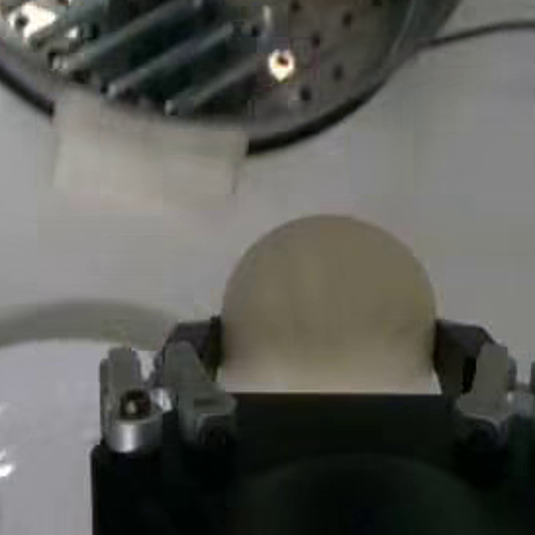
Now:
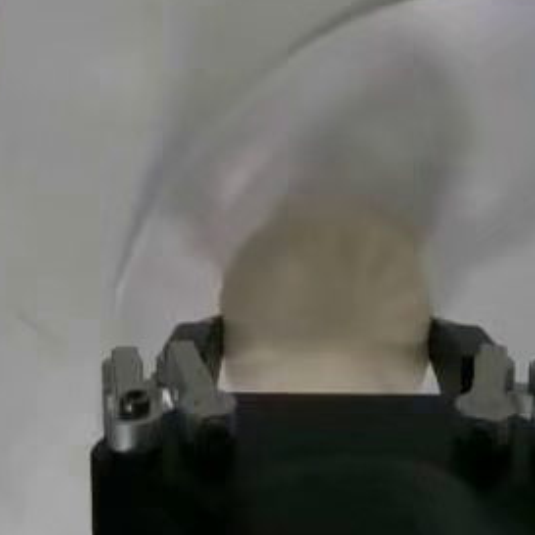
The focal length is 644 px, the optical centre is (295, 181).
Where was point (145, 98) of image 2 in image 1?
out of view
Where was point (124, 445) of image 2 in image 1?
on the gripper
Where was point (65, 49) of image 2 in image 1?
out of view
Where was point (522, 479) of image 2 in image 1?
on the gripper
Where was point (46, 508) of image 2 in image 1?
out of view
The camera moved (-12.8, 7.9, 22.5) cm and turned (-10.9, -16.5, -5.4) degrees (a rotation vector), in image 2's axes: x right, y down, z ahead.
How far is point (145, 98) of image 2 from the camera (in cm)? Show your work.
Same point in image 1: out of view, so can't triangulate
Estimated depth ~ 27.0 cm
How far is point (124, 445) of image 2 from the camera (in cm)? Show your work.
Same point in image 1: it moves with the camera, so can't triangulate
Estimated depth ~ 14.3 cm
